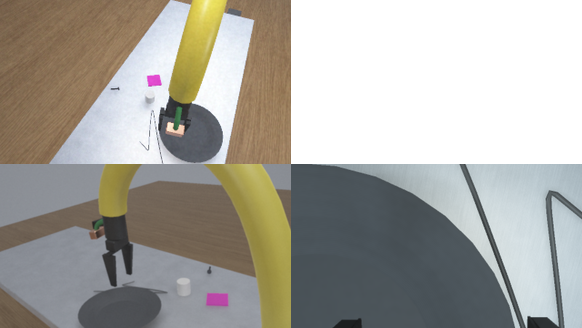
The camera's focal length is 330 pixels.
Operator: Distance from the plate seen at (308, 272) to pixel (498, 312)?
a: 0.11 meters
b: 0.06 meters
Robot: a
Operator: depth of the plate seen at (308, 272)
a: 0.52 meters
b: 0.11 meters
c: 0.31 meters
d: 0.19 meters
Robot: d
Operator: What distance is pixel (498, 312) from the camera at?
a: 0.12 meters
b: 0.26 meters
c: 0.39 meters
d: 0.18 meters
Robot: d
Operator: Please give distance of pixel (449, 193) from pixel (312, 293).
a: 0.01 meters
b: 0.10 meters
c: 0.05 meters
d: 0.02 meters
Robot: b
